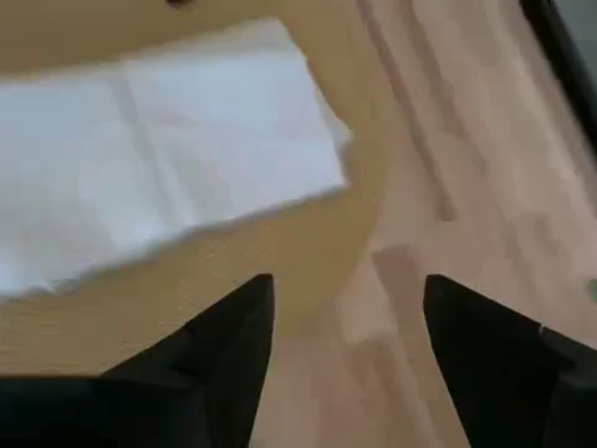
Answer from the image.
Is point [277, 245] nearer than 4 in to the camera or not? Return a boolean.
False
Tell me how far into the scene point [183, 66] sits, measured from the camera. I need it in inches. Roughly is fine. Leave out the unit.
11
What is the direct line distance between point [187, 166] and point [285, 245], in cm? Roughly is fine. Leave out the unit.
8
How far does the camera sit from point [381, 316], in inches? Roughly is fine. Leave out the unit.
11
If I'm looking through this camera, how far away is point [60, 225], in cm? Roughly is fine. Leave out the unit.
24
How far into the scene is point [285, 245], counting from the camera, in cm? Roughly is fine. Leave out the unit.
27
